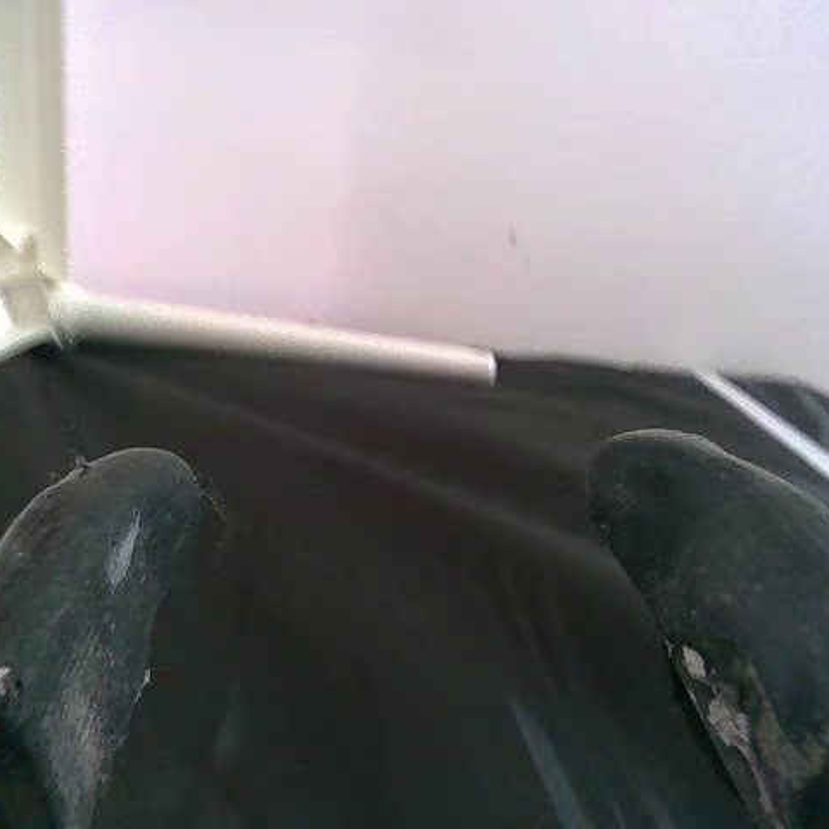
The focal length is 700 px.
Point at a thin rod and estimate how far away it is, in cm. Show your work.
Location: (284, 332)
Opposite edges: (52, 308), (494, 379)
Span in pixels = √((494 − 52)² + (379 − 308)²) = 448 px
Physical span ≈ 35.7 cm
Depth = focal length × physical span / span in pixels = 700 × 35.7 / 448 = 55.8 cm
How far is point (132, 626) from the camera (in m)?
0.074
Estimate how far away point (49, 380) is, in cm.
46.0
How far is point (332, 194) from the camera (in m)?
0.630
